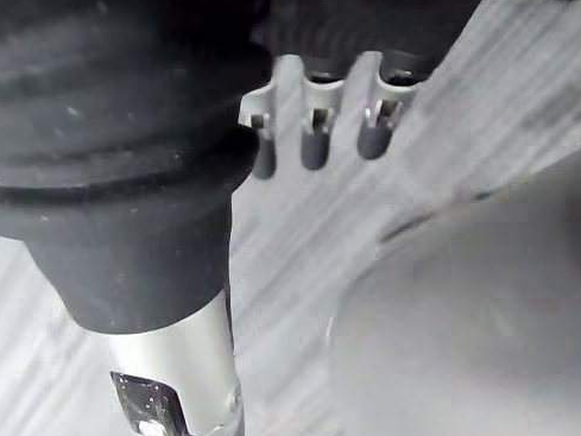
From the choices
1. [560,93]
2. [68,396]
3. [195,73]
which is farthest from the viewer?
[68,396]

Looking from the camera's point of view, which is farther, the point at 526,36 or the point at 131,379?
the point at 526,36

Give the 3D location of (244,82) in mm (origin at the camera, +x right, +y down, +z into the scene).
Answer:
(-7, -22, 58)

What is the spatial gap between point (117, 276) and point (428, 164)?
628mm

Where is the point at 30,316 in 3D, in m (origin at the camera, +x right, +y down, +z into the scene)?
(-0.728, 0.276, 1.007)

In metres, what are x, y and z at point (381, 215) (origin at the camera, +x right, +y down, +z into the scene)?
(0.157, -0.005, 0.615)

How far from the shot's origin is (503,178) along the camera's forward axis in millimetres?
578

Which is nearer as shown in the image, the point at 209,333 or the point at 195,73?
the point at 195,73

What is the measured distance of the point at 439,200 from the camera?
60.5 cm

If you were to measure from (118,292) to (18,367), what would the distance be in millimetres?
1281

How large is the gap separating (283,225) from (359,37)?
0.61m

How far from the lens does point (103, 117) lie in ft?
0.16

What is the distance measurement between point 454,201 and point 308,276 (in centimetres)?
28.3

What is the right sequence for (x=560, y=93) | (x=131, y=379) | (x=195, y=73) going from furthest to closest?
(x=560, y=93) → (x=131, y=379) → (x=195, y=73)

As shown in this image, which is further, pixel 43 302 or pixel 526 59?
pixel 43 302

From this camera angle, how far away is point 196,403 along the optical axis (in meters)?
0.08

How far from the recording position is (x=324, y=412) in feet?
2.08

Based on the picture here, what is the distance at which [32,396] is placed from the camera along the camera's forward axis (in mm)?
987

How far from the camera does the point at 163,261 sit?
0.06 metres

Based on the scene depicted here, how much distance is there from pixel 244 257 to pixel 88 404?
58.0 cm

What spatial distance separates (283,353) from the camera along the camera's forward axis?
67.6 cm

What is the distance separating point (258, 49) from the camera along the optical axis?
6.1cm

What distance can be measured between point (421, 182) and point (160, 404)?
1.983ft
